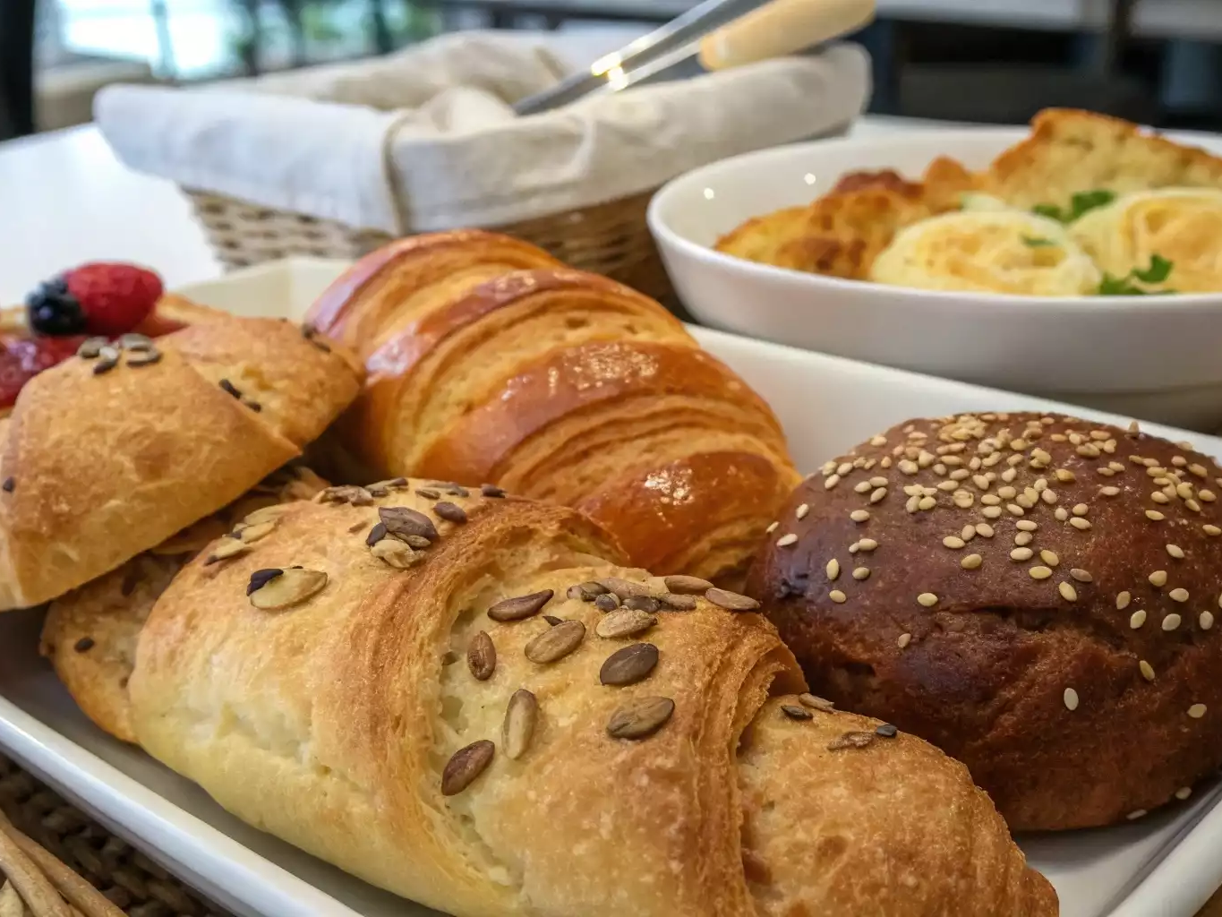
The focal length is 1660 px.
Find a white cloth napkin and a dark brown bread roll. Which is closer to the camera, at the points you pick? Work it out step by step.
White cloth napkin: pixel (466, 131), depth ≈ 48.4 cm
Dark brown bread roll: pixel (1041, 604), depth ≈ 30.7 cm
Comparison: 30.7 < 48.4
Closer to the camera: dark brown bread roll
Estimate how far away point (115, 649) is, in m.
0.350
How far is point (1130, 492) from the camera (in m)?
0.324
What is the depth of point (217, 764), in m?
0.311
